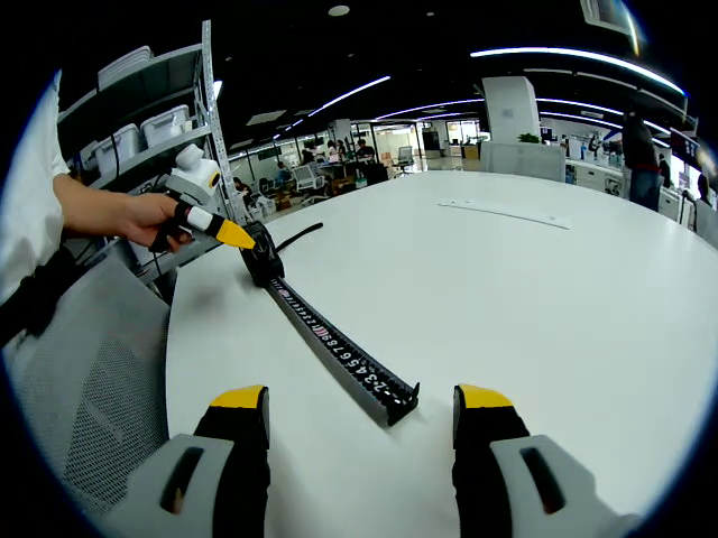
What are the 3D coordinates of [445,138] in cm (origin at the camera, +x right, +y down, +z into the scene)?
(212.9, -358.7, 508.4)

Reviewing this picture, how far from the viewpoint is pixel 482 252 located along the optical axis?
283 mm

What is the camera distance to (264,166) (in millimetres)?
5125

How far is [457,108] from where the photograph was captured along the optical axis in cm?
450.2

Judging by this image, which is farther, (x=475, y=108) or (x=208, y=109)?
(x=475, y=108)

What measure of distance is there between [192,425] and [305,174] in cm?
487.5

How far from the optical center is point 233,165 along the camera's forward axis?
4897mm

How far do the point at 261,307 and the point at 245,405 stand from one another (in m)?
0.21

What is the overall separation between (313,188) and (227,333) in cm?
483.4

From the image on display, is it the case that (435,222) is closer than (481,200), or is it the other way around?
(435,222)

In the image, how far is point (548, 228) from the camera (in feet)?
1.02

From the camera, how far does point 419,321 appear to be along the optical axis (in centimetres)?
20.1

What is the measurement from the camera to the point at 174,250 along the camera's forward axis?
271mm

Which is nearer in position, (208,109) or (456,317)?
(456,317)

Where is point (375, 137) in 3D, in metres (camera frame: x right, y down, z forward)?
(0.303, -3.517, 5.198)

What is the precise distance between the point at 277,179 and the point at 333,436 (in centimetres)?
603.5

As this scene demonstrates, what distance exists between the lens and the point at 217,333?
0.780 feet

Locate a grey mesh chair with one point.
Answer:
[102,371]
